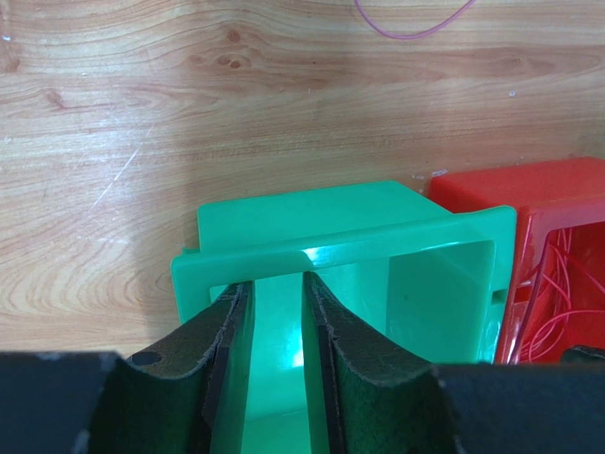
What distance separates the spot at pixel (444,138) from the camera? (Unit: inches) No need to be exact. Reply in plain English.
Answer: In this image, the depth of the spot at pixel (444,138) is roughly 9 inches.
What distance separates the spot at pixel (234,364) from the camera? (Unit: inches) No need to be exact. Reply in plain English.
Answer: In this image, the depth of the spot at pixel (234,364) is roughly 3 inches.
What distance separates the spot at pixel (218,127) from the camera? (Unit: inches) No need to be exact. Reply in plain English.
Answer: In this image, the depth of the spot at pixel (218,127) is roughly 7 inches.
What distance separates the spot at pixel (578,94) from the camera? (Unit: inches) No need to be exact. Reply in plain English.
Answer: In this image, the depth of the spot at pixel (578,94) is roughly 9 inches.
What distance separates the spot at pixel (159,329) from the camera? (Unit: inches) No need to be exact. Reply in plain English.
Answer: In this image, the depth of the spot at pixel (159,329) is roughly 8 inches.
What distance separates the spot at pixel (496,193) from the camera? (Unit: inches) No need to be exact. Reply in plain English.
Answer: In this image, the depth of the spot at pixel (496,193) is roughly 7 inches.
